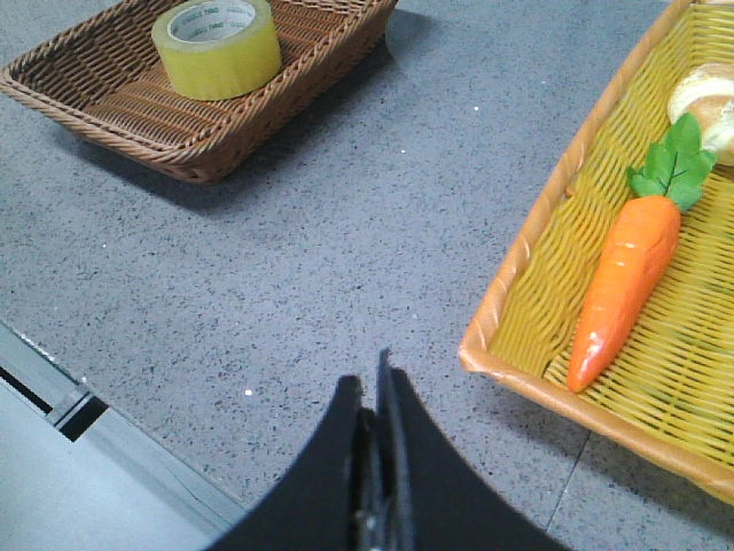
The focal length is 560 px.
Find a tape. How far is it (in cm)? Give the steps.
Position in the image: (218, 46)
Edges: (162, 61), (275, 32)
Apparent size = sqrt((275 - 162)**2 + (61 - 32)**2) = 117 px
Real size ~ 10.4 cm
Distance = focal length * real size / apparent size = 560 * 10.4 / 117 = 49.8 cm
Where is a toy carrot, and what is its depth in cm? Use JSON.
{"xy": [638, 251], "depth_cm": 33.1}
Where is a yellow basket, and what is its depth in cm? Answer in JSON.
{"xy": [663, 398], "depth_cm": 30.6}
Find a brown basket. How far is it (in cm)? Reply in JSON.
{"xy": [98, 79], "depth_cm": 54.4}
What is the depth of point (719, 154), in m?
0.390
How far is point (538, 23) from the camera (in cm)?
59.3
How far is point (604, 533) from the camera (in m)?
0.273
